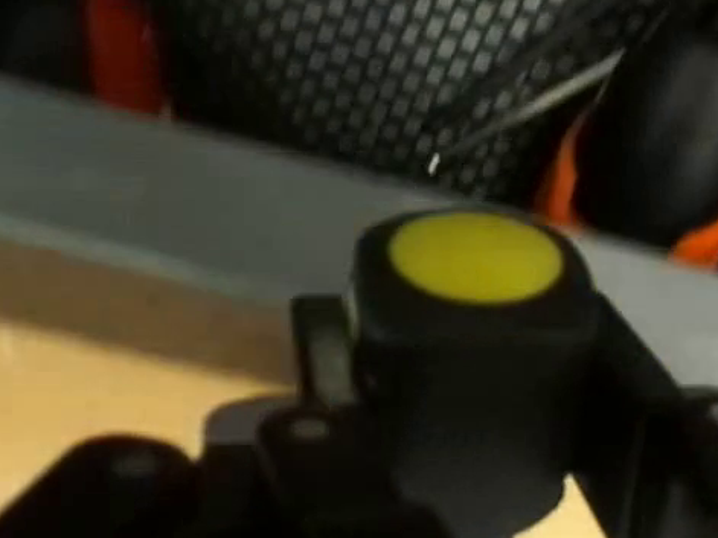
The spot at pixel (378, 387) appears at a camera distance of 0.140 m.
The spot at pixel (435, 398) appears at a camera distance of 0.141 m.
The spot at pixel (17, 528) appears at a camera distance of 0.104 m.
The spot at pixel (441, 383) appears at a camera distance of 0.140 m.
The spot at pixel (95, 467) appears at a camera distance of 0.115 m.
The spot at pixel (505, 476) appears at a camera distance of 0.147 m.
In camera coordinates, the spot at pixel (554, 427) has a depth of 0.145 m.
The spot at pixel (505, 476) lies at a distance from the spot at pixel (554, 427) of about 0.009 m.
